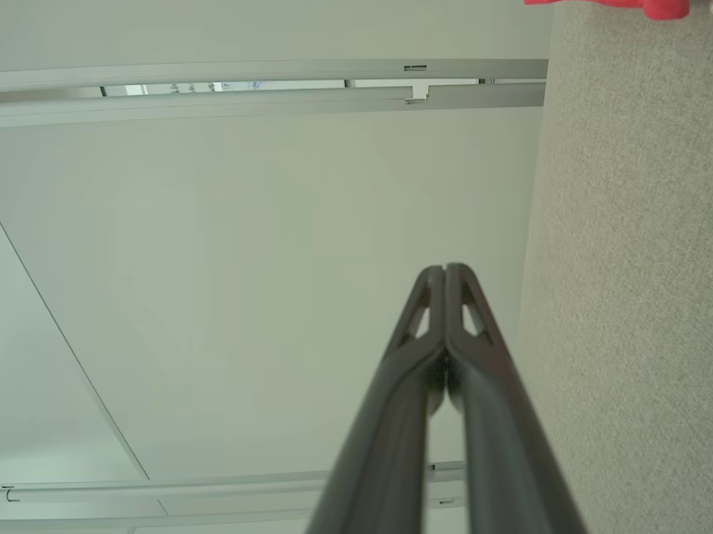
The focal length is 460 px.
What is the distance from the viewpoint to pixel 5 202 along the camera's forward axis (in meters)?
0.865

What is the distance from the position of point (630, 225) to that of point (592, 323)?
0.087 meters

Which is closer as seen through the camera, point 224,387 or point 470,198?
point 470,198

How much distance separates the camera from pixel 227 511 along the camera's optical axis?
134.9cm

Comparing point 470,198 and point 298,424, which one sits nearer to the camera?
point 470,198

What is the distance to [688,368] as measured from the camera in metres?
0.197

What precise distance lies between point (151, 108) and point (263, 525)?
3.613 ft

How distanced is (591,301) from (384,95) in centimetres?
52.5

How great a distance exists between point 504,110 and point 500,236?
0.239 meters

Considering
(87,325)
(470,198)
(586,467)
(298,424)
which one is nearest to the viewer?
(586,467)

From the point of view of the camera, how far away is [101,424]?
119.4 cm

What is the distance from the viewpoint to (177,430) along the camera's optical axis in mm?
1196

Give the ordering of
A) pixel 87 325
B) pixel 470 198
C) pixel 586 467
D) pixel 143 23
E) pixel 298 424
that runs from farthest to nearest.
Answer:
pixel 298 424 → pixel 87 325 → pixel 470 198 → pixel 143 23 → pixel 586 467

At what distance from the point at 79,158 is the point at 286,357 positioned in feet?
1.748

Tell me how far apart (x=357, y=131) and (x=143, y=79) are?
0.324 metres

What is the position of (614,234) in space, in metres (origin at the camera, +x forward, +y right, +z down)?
(0.257, 0.157, -0.020)

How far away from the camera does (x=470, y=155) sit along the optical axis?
0.759 metres

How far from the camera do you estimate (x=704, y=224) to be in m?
0.177

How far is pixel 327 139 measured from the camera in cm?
76.1

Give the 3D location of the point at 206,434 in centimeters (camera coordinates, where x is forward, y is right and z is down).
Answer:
(120.0, -35.6, 40.6)

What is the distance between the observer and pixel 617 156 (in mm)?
247

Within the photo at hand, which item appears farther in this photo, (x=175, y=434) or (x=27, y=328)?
(x=175, y=434)

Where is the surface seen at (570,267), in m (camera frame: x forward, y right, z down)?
(0.338, 0.167, 0.001)
